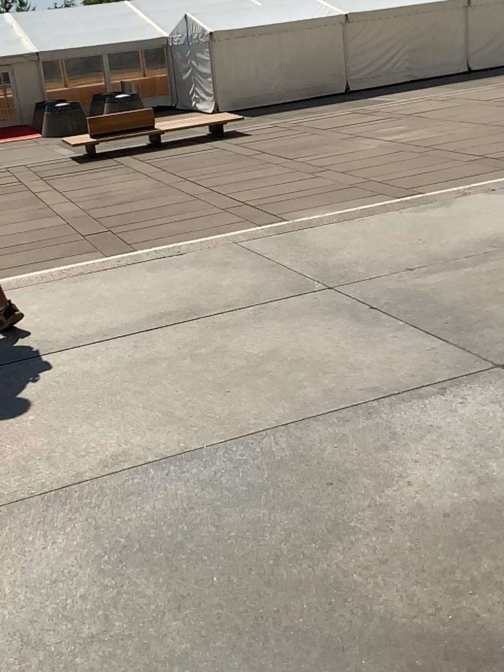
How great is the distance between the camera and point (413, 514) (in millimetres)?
2606

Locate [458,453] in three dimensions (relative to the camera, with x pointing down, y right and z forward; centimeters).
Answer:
(38, 67, 292)

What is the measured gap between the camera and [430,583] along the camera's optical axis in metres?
2.30

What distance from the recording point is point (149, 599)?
7.64 feet

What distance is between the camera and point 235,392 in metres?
3.57

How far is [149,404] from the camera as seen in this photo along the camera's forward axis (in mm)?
3560

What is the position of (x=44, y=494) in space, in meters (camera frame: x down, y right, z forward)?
(0.53, -0.70, 2.93)

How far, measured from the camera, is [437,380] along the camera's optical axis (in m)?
3.49

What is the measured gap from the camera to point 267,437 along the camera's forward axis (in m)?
3.17

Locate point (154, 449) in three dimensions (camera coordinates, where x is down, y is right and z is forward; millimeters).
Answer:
(412, -359, 3168)

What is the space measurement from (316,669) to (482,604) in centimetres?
46

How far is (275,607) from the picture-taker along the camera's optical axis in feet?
7.41

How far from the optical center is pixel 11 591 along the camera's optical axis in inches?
95.5
